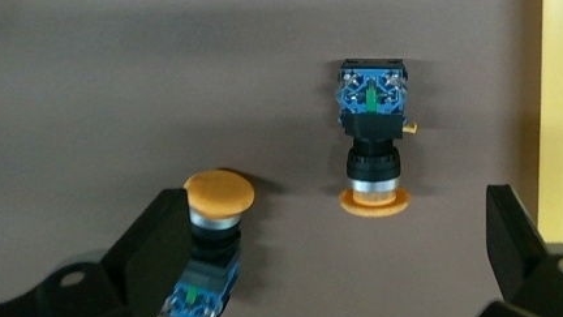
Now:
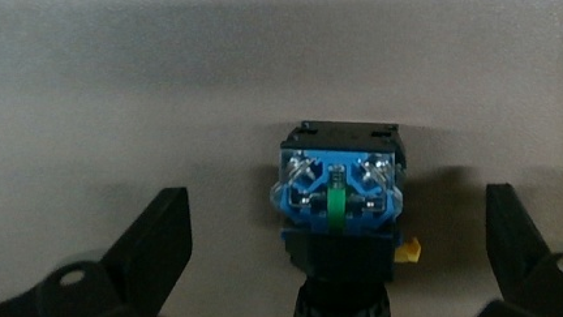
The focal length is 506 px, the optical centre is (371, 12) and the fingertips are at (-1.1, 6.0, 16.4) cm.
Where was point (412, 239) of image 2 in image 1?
[412, 121]
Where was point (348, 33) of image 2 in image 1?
[372, 7]
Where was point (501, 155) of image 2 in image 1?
[460, 75]
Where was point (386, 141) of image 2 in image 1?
[397, 65]
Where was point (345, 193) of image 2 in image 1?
[376, 92]
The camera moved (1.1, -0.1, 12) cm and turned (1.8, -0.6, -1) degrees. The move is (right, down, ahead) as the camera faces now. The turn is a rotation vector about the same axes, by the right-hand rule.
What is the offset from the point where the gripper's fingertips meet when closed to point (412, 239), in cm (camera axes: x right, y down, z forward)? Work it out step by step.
Match in image 1: (412, 121)
Lens distortion: small
Without the rotation = (412, 121) rotated by (-1.8, 0.6, 1) degrees = (416, 139)
Shift in y = 139 - 239 = -100 px
Pixels from centre = 139 - 12 = 127 px
Depth = (focal length * move down - pixels from centre * move ahead) / shift = (506 * (-0.1) - 127 * 12) / (-100) = (-50.6 - 1524) / (-100) = -1574.6 / (-100) = 15.7 cm
Right of the camera = (x - centre x) * depth / focal length = (412 - 371) * 15.7 / 506 = 1.3 cm
Down from the camera = (y - centre y) * depth / focal length = (239 - 12) * 15.7 / 506 = 7.0 cm
From the fingertips = (right, down, depth) - fingertips = (1.3, 7.0, 15.7) - (-1.1, 6.0, 16.4) = (2.4, 1.0, -0.7) cm
Between the fingers? maybe
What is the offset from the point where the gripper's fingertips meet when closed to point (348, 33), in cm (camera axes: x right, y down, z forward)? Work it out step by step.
Match in image 1: (372, 7)
Lens distortion: small
Without the rotation = (372, 7) rotated by (-1.8, 0.6, 1) degrees = (377, 23)
Shift in x = 377 - 348 = 29 px
Pixels from centre = 377 - 371 = 6 px
Depth = (focal length * move right - pixels from centre * move ahead) / shift = (506 * 1.1 - 6 * 12) / 29 = (556.6 - 72) / 29 = 484.6 / 29 = 16.7 cm
Right of the camera = (x - centre x) * depth / focal length = (348 - 371) * 16.7 / 506 = -0.8 cm
Down from the camera = (y - centre y) * depth / focal length = (33 - 12) * 16.7 / 506 = 0.7 cm
From the fingertips = (right, down, depth) - fingertips = (-0.8, 0.7, 16.7) - (-1.1, 6.0, 16.4) = (0.3, -5.3, 0.3) cm
Between the fingers? no
